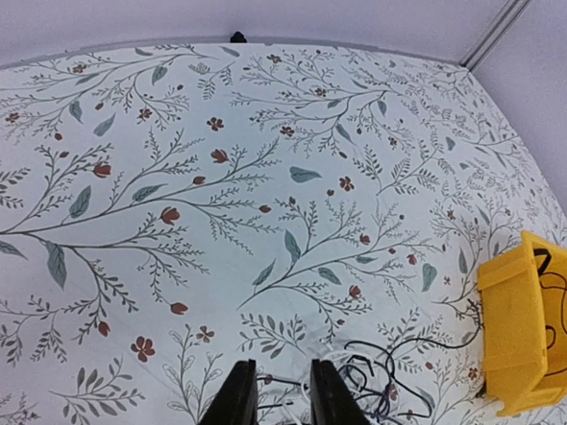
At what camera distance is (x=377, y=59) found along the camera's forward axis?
1.547 ft

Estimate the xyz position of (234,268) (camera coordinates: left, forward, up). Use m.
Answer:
(0.037, 0.248, -0.043)

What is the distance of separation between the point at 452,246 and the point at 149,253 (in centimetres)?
30.6

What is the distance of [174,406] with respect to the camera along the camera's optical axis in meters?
0.19

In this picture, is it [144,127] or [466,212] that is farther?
[466,212]

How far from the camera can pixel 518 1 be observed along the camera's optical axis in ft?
1.54

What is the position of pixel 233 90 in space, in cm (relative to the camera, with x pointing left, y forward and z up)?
(5.5, 33.7, 13.3)

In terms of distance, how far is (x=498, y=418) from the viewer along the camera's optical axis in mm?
247

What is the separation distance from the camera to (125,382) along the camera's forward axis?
184mm

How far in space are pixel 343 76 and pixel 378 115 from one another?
2.98 inches

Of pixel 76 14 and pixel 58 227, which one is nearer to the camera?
pixel 58 227

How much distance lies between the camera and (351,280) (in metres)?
0.27

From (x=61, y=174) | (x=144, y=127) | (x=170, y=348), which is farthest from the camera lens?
(x=144, y=127)

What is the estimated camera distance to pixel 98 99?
279mm

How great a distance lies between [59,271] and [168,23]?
32.2 centimetres

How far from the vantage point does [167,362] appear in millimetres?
200

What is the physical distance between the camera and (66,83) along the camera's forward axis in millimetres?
275

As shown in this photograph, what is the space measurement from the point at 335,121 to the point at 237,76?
0.407ft

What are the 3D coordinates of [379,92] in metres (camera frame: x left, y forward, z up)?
(-0.133, 0.423, 0.167)

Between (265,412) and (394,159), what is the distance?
0.970ft

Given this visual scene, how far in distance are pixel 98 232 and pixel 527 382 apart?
38.3 centimetres

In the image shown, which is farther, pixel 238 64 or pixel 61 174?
pixel 238 64

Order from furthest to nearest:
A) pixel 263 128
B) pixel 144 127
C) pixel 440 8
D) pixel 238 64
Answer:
pixel 440 8
pixel 238 64
pixel 263 128
pixel 144 127
